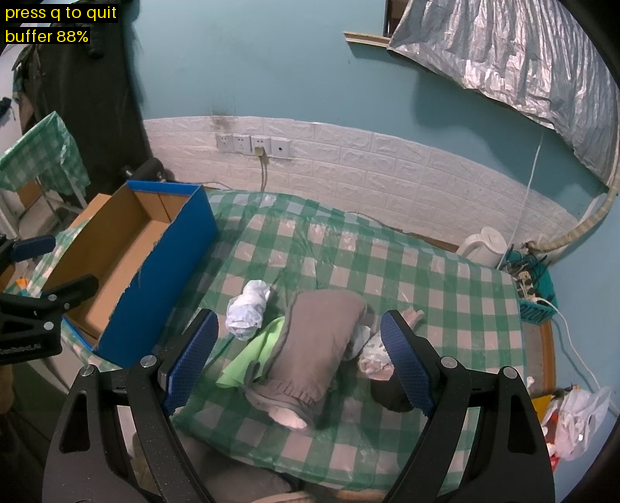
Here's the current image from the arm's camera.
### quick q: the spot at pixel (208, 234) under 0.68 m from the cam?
Yes

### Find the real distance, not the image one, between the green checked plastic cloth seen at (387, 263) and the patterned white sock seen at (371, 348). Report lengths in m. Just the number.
0.173

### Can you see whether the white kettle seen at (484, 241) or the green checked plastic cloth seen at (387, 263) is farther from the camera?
white kettle

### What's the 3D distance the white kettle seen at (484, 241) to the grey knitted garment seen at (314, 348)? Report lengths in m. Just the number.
0.702

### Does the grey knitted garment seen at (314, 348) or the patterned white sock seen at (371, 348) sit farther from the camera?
patterned white sock

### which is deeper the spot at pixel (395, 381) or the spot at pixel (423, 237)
spot at pixel (423, 237)

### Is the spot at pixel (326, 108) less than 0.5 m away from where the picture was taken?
No

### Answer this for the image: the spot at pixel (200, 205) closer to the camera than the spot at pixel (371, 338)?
No

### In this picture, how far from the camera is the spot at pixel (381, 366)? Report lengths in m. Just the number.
0.271

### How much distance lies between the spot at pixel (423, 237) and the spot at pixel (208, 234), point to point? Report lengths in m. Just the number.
0.843

